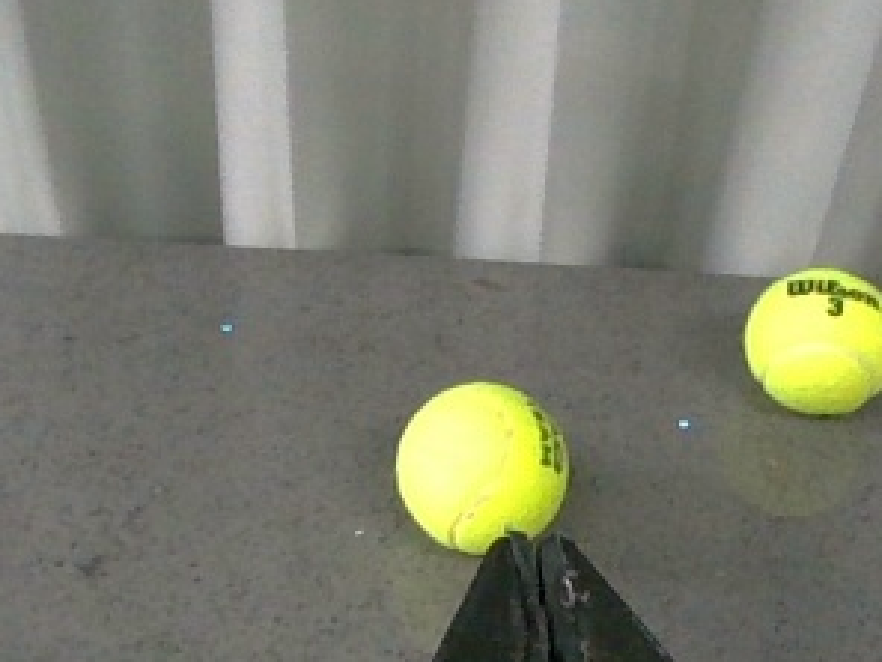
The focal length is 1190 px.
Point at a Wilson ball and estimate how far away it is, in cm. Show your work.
Position in the image: (817, 332)
Edges: (822, 269), (822, 415)
Span in pixels = 415 - 269 = 146 px
Real span ~ 6.8 cm
Distance from the camera = focal length * real span / span in pixels = 1190 * 6.8 / 146 = 55.4 cm
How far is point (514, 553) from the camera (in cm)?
9.6
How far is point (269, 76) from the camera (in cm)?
60.6
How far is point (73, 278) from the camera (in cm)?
62.6
